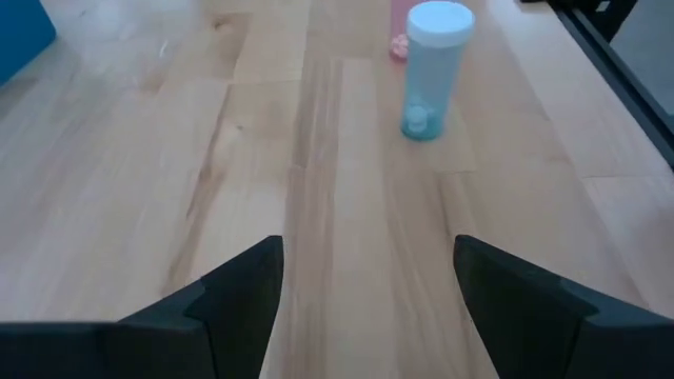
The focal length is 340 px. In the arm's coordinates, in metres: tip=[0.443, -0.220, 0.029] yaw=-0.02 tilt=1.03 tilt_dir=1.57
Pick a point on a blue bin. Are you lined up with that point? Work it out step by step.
Blue bin: at (26, 26)
Going straight down, the gripper lands at: (367, 291)
Offset right in the picture ≈ -0.238 m
Offset up in the picture ≈ 0.192 m
Picture right, in the arm's axes = (cos(yaw), sin(yaw)) = (cos(-0.02), sin(-0.02)) = (1.000, -0.020)
Picture up, in the arm's axes = (-sin(yaw), cos(yaw)) = (0.020, 1.000)
Move = offset right * picture right + offset up * picture up = -0.238 * (1.000, -0.020) + 0.192 * (0.020, 1.000) = (-0.234, 0.197) m
Target = tip + move = (0.443, -0.220) + (-0.234, 0.197) = (0.209, -0.023) m
Distance to move = sqrt((-0.234)^2 + 0.197^2) = 0.306 m
Lined up (within 0.02 m)? 0.306 >= 0.02, so no
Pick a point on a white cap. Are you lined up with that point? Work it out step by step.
White cap: at (440, 20)
Going straight down, the gripper lands at: (367, 291)
Offset right in the picture ≈ 0.031 m
Offset up in the picture ≈ 0.086 m
Picture right, in the arm's axes = (cos(yaw), sin(yaw)) = (cos(-0.02), sin(-0.02)) = (1.000, -0.020)
Picture up, in the arm's axes = (-sin(yaw), cos(yaw)) = (0.020, 1.000)
Move = offset right * picture right + offset up * picture up = 0.031 * (1.000, -0.020) + 0.086 * (0.020, 1.000) = (0.033, 0.085) m
Target = tip + move = (0.443, -0.220) + (0.033, 0.085) = (0.476, -0.135) m
Distance to move = sqrt(0.033^2 + 0.085^2) = 0.091 m
Lined up (within 0.02 m)? 0.091 >= 0.02, so no
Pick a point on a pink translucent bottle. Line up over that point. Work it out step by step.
Pink translucent bottle: at (398, 19)
Going straight down, the gripper lands at: (367, 291)
Offset right in the picture ≈ 0.034 m
Offset up in the picture ≈ 0.211 m
Picture right, in the arm's axes = (cos(yaw), sin(yaw)) = (cos(-0.02), sin(-0.02)) = (1.000, -0.020)
Picture up, in the arm's axes = (-sin(yaw), cos(yaw)) = (0.020, 1.000)
Move = offset right * picture right + offset up * picture up = 0.034 * (1.000, -0.020) + 0.211 * (0.020, 1.000) = (0.038, 0.210) m
Target = tip + move = (0.443, -0.220) + (0.038, 0.210) = (0.481, -0.010) m
Distance to move = sqrt(0.038^2 + 0.210^2) = 0.213 m
Lined up to begin with (within 0.02 m)? 0.213 >= 0.02, so no
